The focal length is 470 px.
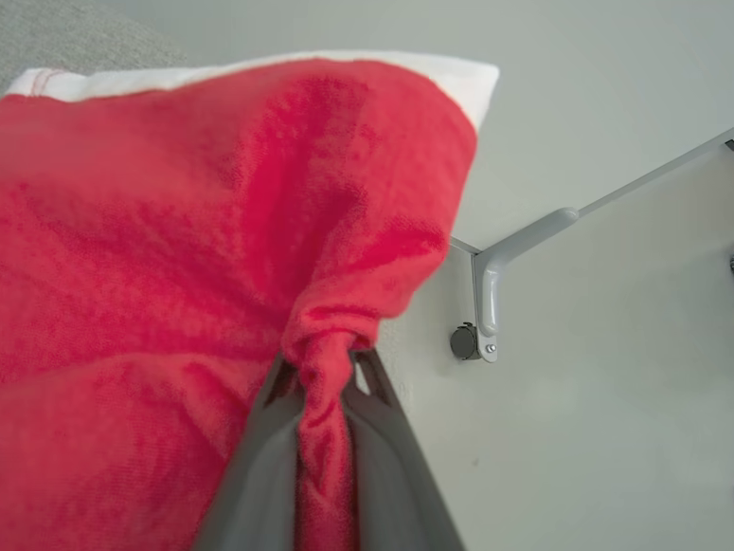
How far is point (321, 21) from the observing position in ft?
1.644

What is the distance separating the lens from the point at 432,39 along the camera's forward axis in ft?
1.716

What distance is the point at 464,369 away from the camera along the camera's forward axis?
79.4 cm

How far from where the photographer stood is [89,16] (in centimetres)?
22.2

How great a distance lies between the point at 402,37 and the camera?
1.703ft

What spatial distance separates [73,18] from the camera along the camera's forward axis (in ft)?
0.702

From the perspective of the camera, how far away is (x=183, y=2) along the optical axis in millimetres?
472

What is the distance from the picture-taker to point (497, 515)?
72.5 centimetres
